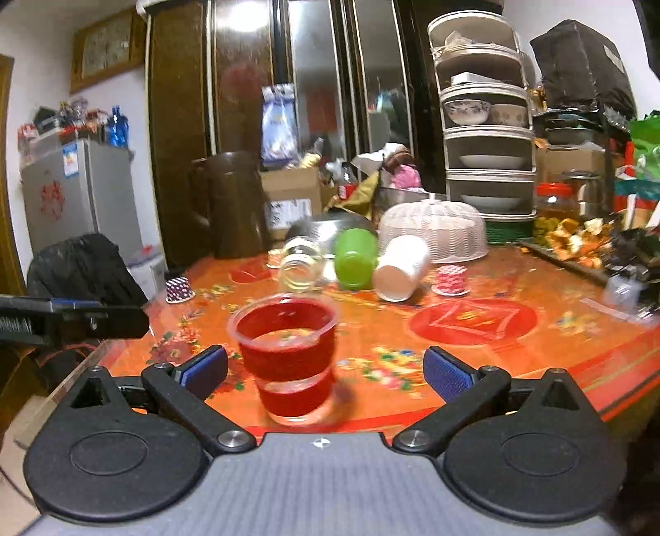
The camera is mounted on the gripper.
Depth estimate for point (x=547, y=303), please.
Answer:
approx. 12.6 inches
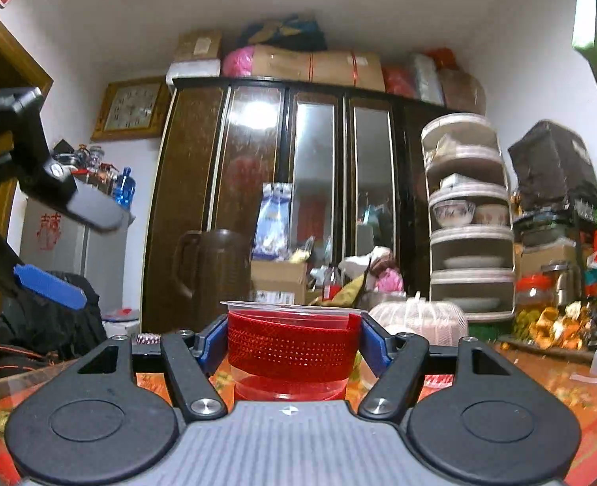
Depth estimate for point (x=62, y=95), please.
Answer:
approx. 53.2 inches
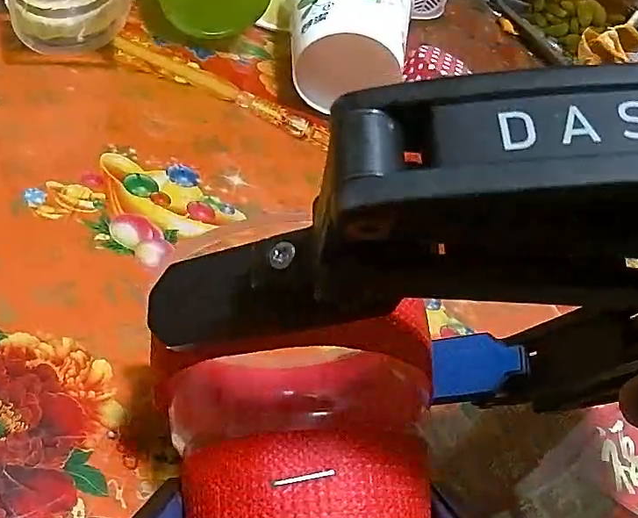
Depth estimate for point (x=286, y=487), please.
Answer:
approx. 4.4 inches
